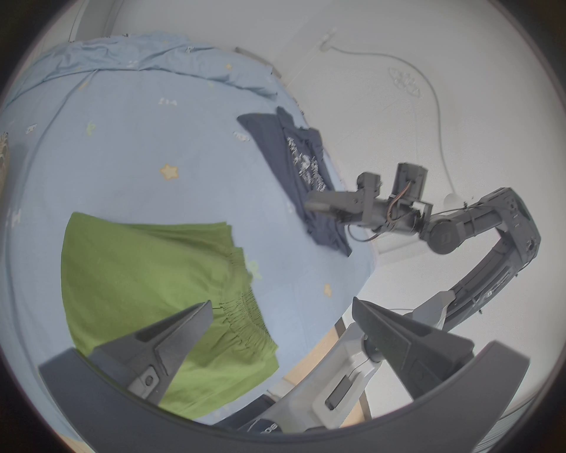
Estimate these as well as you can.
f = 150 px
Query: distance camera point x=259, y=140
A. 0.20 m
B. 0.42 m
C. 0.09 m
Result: B. 0.42 m
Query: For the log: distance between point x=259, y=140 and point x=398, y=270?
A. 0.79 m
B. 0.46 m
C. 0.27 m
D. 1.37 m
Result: A. 0.79 m
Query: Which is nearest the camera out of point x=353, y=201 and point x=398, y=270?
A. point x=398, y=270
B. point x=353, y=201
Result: B. point x=353, y=201
